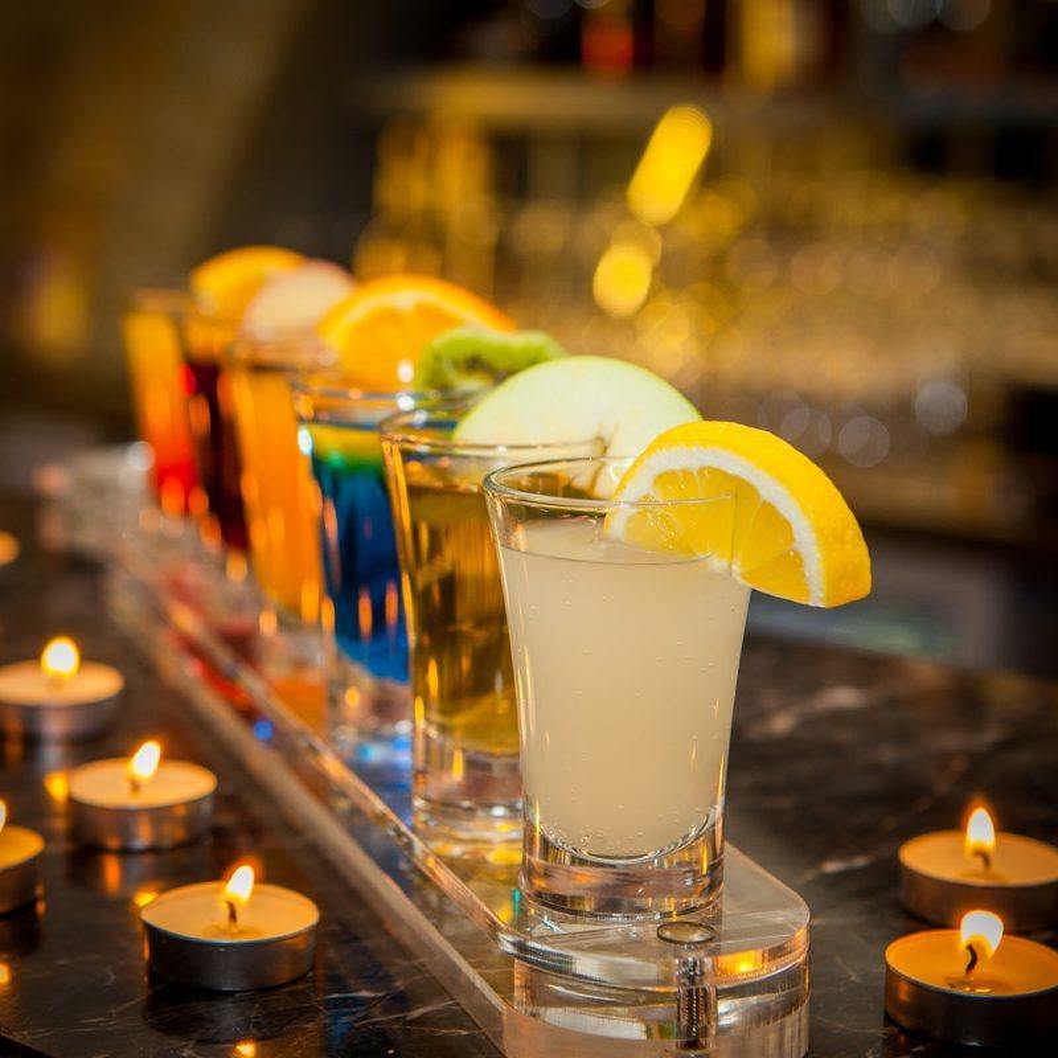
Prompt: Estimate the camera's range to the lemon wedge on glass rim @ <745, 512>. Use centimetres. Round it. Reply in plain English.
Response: The depth is 50 cm.

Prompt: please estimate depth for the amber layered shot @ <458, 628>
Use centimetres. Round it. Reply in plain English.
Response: I'd estimate 57 cm.

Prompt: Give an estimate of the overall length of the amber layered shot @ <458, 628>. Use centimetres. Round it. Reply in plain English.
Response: Roughly 9 cm.

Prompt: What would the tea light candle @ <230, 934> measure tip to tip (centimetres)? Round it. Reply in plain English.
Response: Around 3 cm, longest side.

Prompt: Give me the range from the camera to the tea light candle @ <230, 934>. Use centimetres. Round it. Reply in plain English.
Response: The camera is 54 cm from the tea light candle @ <230, 934>.

